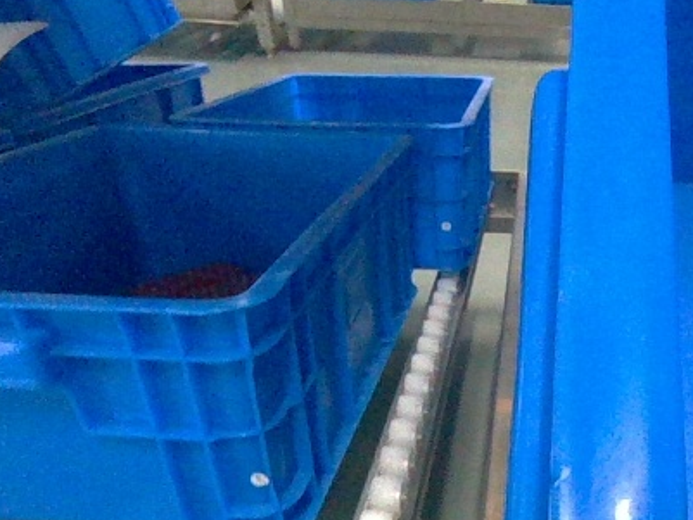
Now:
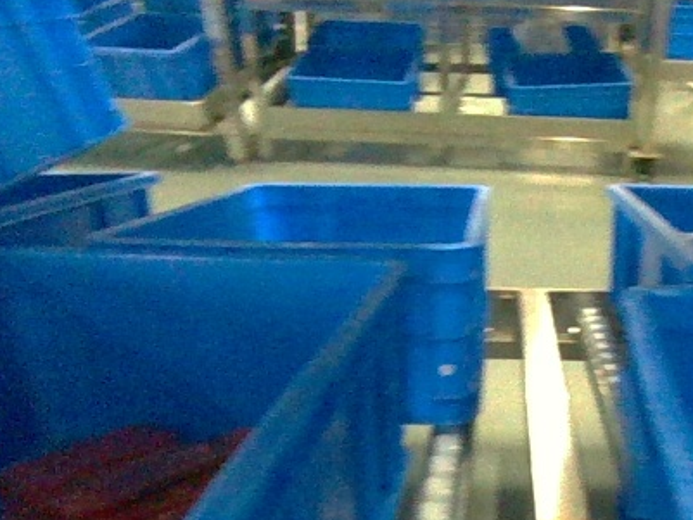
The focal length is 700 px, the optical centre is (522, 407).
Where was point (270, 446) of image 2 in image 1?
[320, 234]
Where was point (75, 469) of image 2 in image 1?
[175, 287]
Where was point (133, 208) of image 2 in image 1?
[191, 96]
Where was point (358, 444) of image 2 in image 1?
[376, 263]
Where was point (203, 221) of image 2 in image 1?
[251, 106]
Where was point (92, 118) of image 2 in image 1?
[154, 15]
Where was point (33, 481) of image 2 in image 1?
[148, 294]
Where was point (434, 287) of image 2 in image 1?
[436, 159]
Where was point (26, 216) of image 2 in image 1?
[114, 100]
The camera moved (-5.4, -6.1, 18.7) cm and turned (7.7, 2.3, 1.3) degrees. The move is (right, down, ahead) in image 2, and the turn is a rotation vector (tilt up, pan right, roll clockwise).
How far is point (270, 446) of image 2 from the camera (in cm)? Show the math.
Same point in image 1: (320, 234)
Lens distortion: small
Corrected for the turn = (320, 234) rotated by (-7.7, -2.3, -1.3) degrees = (291, 335)
Parallax in y = 335 − 446 = -111 px
Pixels from centre = 335 − 407 = -72 px
Depth = (focal length × move down − pixels from centre × move ahead) / parallax = (700 × (-6.1) − (-72) × 18.7) / (-111) = (-4270 − (-1346.4)) / (-111) = -2923.6 / (-111) = 26.3 cm
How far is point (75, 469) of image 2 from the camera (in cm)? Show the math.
Same point in image 1: (175, 287)
Lens distortion: small
Corrected for the turn = (175, 287) rotated by (-7.7, -2.3, -1.3) degrees = (143, 389)
Parallax in y = 389 − 469 = -80 px
Pixels from centre = 389 − 407 = -18 px
Depth = (focal length × move down − pixels from centre × move ahead) / parallax = (700 × (-6.1) − (-18) × 18.7) / (-80) = (-4270 − (-336.6)) / (-80) = -3933.4 / (-80) = 49.2 cm
